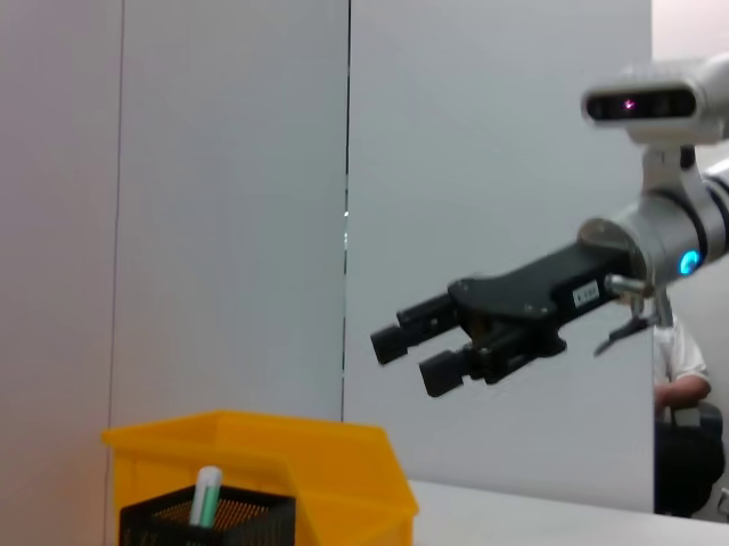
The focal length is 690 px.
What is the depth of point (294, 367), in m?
0.90
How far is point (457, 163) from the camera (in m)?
0.93
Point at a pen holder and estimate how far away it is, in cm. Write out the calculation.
Location: (163, 522)
Opposite edges: (121, 516), (295, 516)
Apparent size = 295 - 121 = 174 px
Actual size ≈ 9.6 cm
Depth = focal length * actual size / apparent size = 690 * 9.6 / 174 = 38.1 cm
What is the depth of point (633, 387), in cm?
82.0
